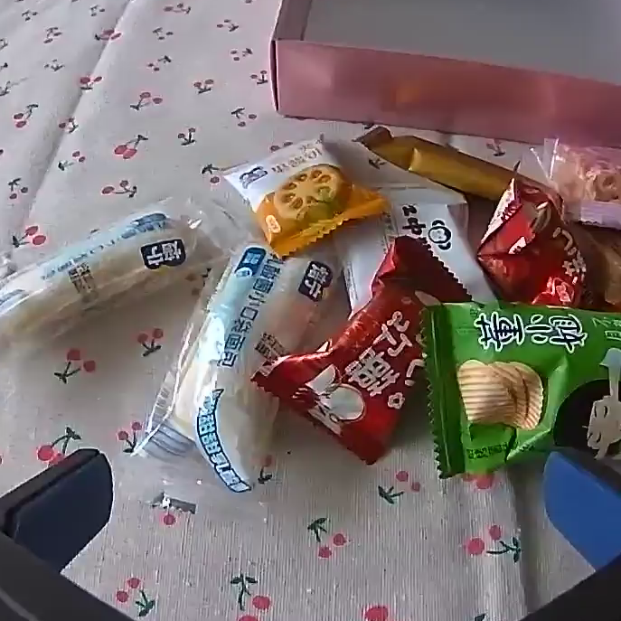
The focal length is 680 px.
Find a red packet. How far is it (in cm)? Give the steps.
Location: (350, 386)
Edges: (313, 422), (437, 258)
Size in pixels = sqrt((437 - 313)**2 + (422 - 258)**2) = 206 px
Real size ~ 6.9 cm
Distance = focal length * real size / size in pixels = 680 * 6.9 / 206 = 22.8 cm
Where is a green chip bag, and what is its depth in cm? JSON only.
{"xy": [521, 382], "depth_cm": 19.9}
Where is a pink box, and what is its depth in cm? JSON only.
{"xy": [425, 14], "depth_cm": 37.9}
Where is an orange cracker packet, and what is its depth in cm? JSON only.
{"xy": [299, 194], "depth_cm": 26.4}
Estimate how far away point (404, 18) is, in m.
0.375
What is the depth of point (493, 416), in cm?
20.4
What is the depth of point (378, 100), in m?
0.306
